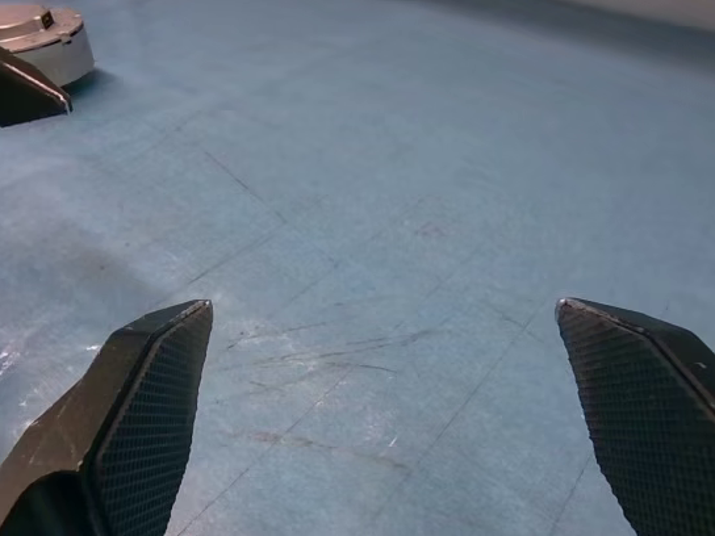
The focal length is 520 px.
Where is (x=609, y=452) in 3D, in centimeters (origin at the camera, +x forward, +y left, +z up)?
(8.7, -4.1, -3.0)

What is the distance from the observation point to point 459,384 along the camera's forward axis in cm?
19.2

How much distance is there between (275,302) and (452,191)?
5.21 inches

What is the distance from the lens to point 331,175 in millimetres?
298

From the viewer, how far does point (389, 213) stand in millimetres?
274

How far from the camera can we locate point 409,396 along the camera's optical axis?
7.34 inches

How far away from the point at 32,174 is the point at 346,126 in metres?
0.194

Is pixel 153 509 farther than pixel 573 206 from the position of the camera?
No

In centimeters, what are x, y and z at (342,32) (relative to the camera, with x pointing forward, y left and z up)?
(47.9, 1.4, 22.3)

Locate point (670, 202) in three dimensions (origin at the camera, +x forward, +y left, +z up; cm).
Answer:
(30.4, -18.0, 3.8)

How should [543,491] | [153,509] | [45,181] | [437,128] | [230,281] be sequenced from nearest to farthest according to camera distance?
[153,509] < [543,491] < [230,281] < [45,181] < [437,128]

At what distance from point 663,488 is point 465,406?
0.370 feet

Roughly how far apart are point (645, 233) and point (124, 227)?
270mm

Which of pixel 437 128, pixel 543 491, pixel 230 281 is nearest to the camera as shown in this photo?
pixel 543 491

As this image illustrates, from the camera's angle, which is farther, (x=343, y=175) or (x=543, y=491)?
(x=343, y=175)

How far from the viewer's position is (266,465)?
0.536ft

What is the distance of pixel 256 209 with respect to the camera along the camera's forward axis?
265mm

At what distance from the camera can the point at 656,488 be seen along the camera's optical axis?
7.5cm

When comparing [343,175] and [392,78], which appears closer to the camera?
[343,175]

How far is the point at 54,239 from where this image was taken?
24.0cm

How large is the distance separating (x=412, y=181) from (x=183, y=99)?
7.24 inches

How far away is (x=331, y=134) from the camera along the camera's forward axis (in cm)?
33.5

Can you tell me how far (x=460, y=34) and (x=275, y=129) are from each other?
0.811 feet
